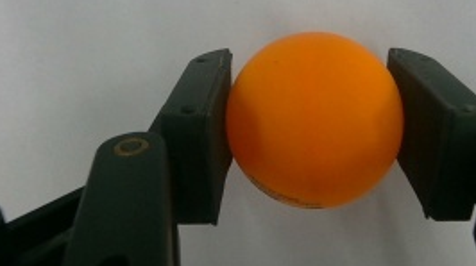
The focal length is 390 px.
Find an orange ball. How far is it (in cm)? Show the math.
Pixel: (315, 113)
Edges: (314, 33), (314, 206)
Apparent size = 206 − 33 = 173 px
Real size ≈ 4.0 cm
Distance = focal length × real size ÷ apparent size = 390 × 4.0 ÷ 173 = 9.0 cm
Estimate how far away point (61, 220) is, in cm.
6.9
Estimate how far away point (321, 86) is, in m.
0.086
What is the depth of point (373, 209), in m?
0.115
